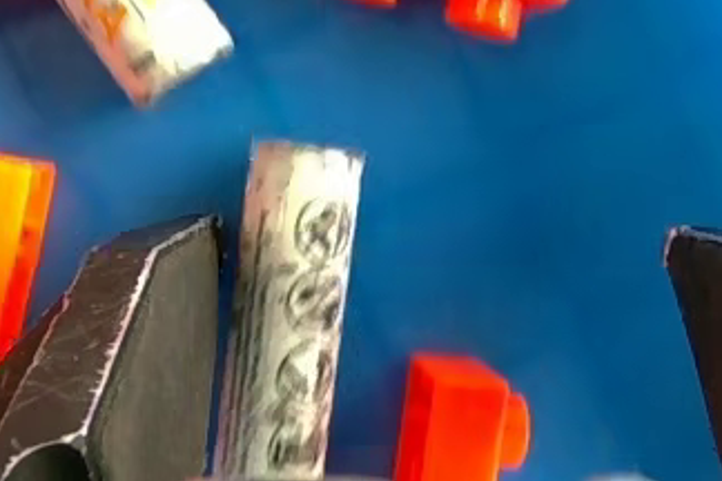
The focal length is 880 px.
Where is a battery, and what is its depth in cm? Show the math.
Pixel: (299, 199)
Edges: (235, 307), (341, 320)
Span in pixels = √((341 − 235)² + (320 − 307)²) = 107 px
Actual span ≈ 1.2 cm
Distance = focal length × actual span ÷ span in pixels = 880 × 1.2 ÷ 107 = 9.9 cm
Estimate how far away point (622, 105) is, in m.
0.110
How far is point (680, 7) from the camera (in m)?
0.107
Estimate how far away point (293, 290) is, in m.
0.101
